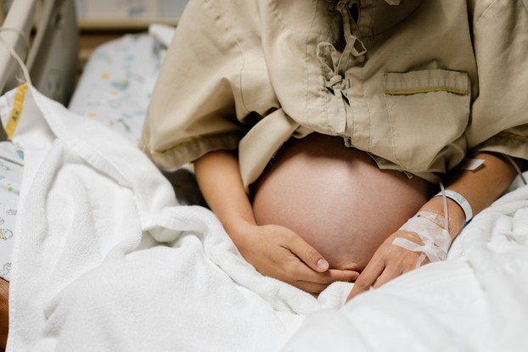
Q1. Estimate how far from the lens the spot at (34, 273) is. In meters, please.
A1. 1.30

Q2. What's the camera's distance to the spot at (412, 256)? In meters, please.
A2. 1.33

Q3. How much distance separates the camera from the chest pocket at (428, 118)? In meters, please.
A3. 1.41

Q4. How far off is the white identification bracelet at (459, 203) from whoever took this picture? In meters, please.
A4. 1.42

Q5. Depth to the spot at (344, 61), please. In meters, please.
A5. 1.40

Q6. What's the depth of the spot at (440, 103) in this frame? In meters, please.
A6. 1.41

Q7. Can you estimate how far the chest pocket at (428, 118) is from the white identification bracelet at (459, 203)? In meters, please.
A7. 0.13

